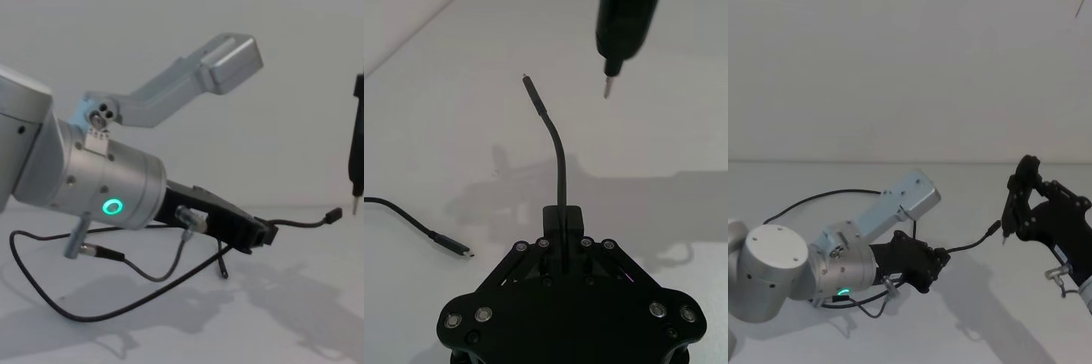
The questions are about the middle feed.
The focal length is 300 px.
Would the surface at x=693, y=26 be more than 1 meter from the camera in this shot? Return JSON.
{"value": false}
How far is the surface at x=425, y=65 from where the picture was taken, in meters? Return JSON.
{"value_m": 0.413}
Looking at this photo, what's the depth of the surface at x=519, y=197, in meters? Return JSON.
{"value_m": 0.274}
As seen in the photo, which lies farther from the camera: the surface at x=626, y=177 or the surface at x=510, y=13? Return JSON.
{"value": "surface at x=510, y=13"}
